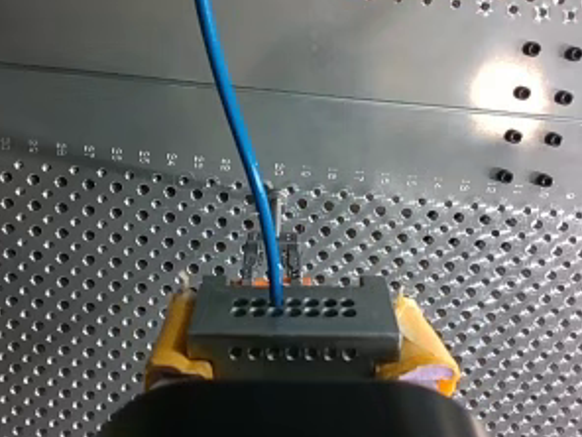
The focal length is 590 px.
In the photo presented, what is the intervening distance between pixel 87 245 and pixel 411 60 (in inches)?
10.90

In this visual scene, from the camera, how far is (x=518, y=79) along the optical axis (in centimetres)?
42.5

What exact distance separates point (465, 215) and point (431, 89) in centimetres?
9.9

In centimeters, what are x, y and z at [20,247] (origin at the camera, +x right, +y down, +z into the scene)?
(-20.7, 2.2, 45.3)

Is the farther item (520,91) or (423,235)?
(423,235)

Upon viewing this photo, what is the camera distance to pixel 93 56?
1.361ft

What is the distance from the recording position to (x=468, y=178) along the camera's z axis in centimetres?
44.5

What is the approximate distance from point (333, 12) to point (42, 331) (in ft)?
1.089

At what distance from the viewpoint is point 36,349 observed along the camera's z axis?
48.0 centimetres

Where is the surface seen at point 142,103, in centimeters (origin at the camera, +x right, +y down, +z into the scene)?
(-10.6, -8.2, 42.5)

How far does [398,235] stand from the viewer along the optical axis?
1.499 ft

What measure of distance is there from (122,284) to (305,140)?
182 millimetres

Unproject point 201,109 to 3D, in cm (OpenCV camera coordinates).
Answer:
(-6.4, -7.8, 42.7)

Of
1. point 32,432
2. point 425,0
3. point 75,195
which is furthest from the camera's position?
point 32,432

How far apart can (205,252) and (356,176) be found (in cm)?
13.0

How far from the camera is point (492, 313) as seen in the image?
47.9 cm

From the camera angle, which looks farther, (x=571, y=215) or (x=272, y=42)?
(x=571, y=215)

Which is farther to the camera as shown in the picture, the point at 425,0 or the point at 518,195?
the point at 518,195

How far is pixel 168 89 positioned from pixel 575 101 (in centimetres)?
29.1

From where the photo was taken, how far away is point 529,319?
0.479 meters

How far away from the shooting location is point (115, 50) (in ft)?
1.358

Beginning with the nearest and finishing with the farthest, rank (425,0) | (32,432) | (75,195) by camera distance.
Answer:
1. (425,0)
2. (75,195)
3. (32,432)

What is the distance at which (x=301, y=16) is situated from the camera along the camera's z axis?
41.0 centimetres
